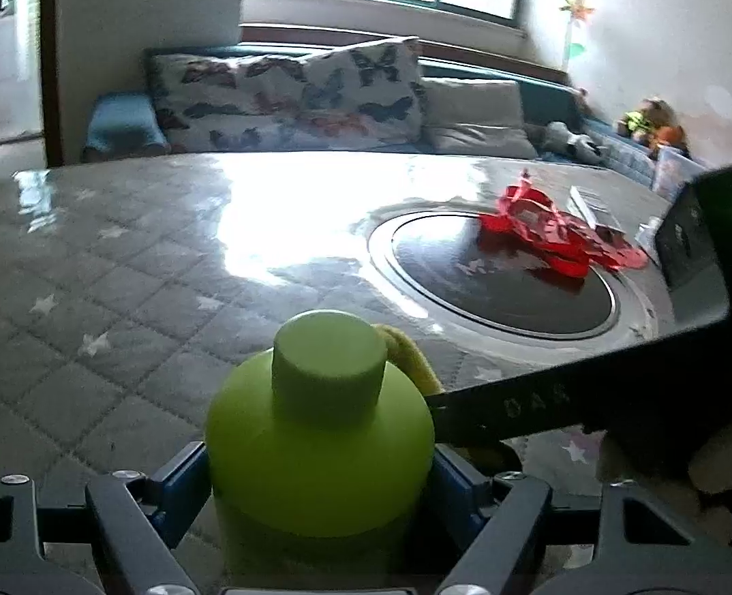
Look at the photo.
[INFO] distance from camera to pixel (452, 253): 48.1 centimeters
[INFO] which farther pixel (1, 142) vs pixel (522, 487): pixel (1, 142)
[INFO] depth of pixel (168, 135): 161.1 centimeters
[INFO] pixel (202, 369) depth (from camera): 28.5 centimeters
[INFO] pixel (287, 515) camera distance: 10.6 centimeters
